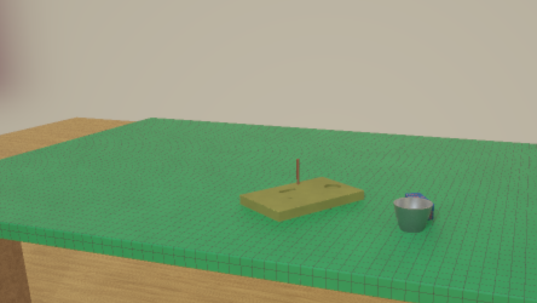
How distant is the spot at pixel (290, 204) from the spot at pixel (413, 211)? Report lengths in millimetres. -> 212
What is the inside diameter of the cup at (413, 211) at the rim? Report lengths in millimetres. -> 53
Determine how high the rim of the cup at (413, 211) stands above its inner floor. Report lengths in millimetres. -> 36
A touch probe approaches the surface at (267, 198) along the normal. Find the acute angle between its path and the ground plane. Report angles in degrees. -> 90
